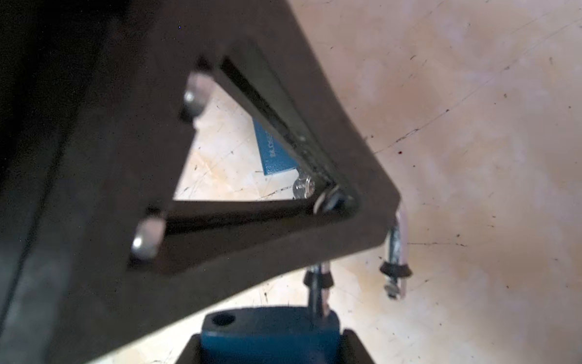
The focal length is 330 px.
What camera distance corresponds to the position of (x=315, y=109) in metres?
0.064

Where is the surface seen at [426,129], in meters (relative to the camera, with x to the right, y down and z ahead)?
(0.079, -0.029, 0.199)

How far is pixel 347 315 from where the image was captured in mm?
194

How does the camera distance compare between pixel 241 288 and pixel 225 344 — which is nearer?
pixel 241 288

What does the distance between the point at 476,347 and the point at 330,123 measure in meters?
0.187

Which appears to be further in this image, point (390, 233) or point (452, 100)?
point (452, 100)

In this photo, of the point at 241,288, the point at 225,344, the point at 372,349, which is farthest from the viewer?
the point at 372,349

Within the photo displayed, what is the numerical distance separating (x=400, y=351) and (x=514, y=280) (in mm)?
75

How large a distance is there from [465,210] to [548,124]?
68 millimetres

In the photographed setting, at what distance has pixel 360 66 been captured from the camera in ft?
0.653

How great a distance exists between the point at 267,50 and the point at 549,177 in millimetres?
213

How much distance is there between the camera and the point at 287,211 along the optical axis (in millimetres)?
85

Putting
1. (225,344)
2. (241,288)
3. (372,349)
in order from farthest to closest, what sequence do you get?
(372,349), (225,344), (241,288)

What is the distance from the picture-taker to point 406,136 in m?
0.198

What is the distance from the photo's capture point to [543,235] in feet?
0.651

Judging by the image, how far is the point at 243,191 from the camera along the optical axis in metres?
0.195

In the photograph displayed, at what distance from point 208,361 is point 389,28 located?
0.631 feet

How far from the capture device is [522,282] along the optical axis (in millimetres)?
197

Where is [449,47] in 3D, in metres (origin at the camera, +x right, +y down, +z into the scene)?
(0.094, -0.076, 0.201)

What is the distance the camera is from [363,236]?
0.084 m

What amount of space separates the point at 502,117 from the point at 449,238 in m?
0.074

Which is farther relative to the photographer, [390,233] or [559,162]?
[559,162]

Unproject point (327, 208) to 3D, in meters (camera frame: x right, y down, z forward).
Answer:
(0.009, 0.006, 0.084)
